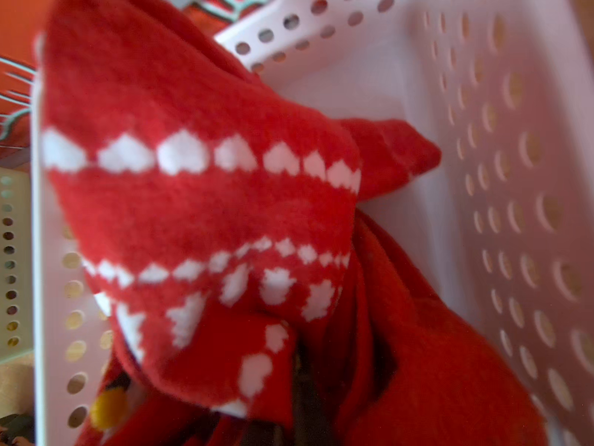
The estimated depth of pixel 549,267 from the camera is 0.069 meters.
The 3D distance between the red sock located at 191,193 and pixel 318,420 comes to 0.060 meters.
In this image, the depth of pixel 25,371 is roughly 0.282 meters.
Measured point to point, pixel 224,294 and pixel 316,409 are 0.037 meters apart.
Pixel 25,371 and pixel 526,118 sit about 0.473 meters from each other.
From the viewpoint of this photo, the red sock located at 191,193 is 0.050 meters away.
